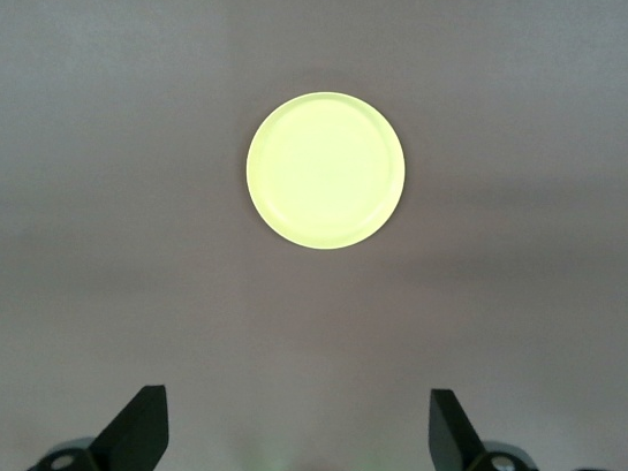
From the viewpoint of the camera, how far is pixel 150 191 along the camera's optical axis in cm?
55.0

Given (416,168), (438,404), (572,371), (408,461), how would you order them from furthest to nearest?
1. (408,461)
2. (572,371)
3. (416,168)
4. (438,404)

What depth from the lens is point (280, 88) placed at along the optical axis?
51.2cm

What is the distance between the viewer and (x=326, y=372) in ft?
2.039

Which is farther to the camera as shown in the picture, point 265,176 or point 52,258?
point 52,258

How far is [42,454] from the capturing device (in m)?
0.666

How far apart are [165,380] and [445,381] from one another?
39.4 cm

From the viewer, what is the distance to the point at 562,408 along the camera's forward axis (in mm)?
633

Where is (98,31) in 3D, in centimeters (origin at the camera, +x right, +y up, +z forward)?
(-23.7, 22.5, 49.8)

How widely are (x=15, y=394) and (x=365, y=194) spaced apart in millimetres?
562

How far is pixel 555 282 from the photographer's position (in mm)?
577

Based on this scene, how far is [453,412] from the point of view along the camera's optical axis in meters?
0.127

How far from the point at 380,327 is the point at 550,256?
241mm

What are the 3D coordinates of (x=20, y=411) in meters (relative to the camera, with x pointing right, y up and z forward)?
(-0.418, -0.251, 0.645)

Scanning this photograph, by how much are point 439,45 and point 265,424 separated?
0.555m

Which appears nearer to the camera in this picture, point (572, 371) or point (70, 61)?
point (70, 61)

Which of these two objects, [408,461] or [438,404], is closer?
[438,404]

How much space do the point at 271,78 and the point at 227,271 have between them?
0.797 feet

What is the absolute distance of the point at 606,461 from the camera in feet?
2.158

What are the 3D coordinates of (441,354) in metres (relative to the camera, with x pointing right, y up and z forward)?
(0.178, -0.165, 0.611)

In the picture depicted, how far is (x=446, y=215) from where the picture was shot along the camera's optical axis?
553mm

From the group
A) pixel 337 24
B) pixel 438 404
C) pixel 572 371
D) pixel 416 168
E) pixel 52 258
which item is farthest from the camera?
pixel 572 371

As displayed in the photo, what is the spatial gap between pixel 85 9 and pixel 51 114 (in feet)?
0.407
